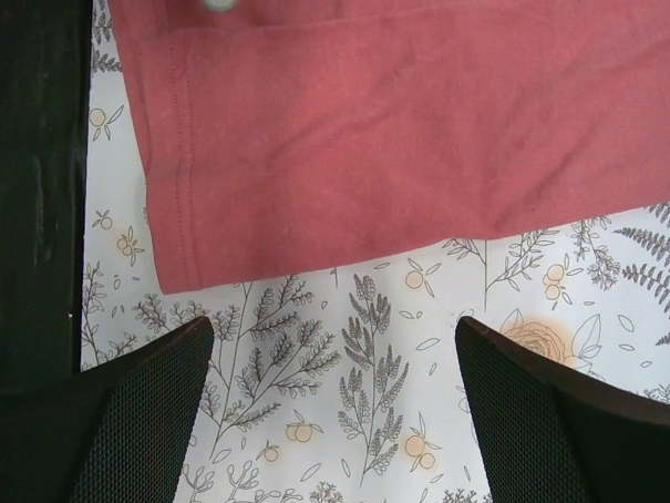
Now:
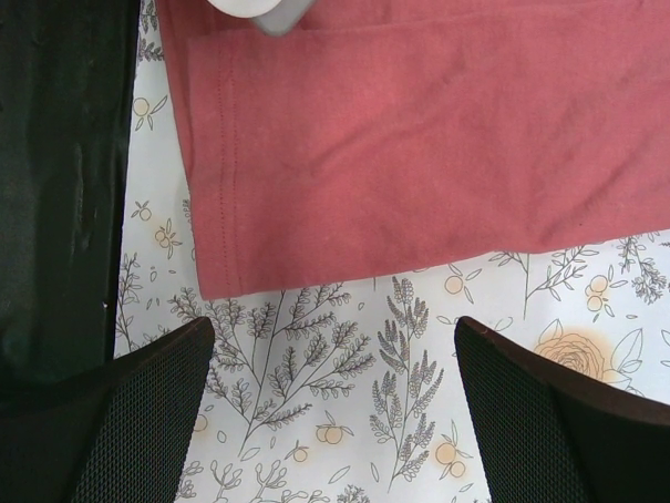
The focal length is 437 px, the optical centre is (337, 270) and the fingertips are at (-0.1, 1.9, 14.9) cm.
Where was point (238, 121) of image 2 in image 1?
[194, 117]
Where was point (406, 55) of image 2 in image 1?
[358, 49]
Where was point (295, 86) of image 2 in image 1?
[249, 82]
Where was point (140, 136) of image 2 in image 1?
[97, 146]
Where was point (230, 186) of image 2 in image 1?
[187, 181]
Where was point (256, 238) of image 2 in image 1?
[214, 231]
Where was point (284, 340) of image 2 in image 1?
[249, 342]
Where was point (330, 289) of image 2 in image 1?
[293, 289]
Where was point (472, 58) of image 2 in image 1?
[421, 50]
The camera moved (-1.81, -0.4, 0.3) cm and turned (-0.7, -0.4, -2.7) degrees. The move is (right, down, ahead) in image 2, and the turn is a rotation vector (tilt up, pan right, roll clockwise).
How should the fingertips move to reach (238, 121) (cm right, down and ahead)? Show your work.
In image 1: (194, 117)
Lens distortion: small
Corrected for the turn = (194, 117) rotated by (0.7, 0.4, 2.7) degrees = (204, 105)
Shift in x = 204 - 238 = -34 px
Pixels from centre = 204 - 337 = -133 px
Depth = (focal length · move right - pixels from centre · move ahead) / shift = (437 · (-1.81) - (-133) · 0.3) / (-34) = (-790.97 - (-39.9)) / (-34) = -751.07 / (-34) = 22.1 cm
Right of the camera = (x - centre x) · depth / focal length = (238 - 337) · 22.1 / 437 = -5.0 cm
Down from the camera = (y - centre y) · depth / focal length = (121 - 270) · 22.1 / 437 = -7.5 cm
From the fingertips = (right, down, depth) - fingertips = (-5.0, -7.5, 22.1) - (-0.1, 1.9, 14.9) = (-4.9, -9.4, 7.2) cm
Between the fingers? no
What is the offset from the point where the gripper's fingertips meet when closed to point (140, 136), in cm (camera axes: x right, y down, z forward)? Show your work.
In image 1: (97, 146)
Lens distortion: small
Corrected for the turn = (97, 146) rotated by (0.7, 0.4, 2.7) degrees = (106, 130)
Shift in x = 106 - 140 = -34 px
Pixels from centre = 106 - 337 = -231 px
Depth = (focal length · move right - pixels from centre · move ahead) / shift = (437 · (-1.81) - (-231) · 0.3) / (-34) = (-790.97 - (-69.3)) / (-34) = -721.67 / (-34) = 21.2 cm
Right of the camera ≈ -9.7 cm
Down from the camera ≈ -6.6 cm
From the fingertips = (right, down, depth) - fingertips = (-9.7, -6.6, 21.2) - (-0.1, 1.9, 14.9) = (-9.6, -8.5, 6.3) cm
Between the fingers? no
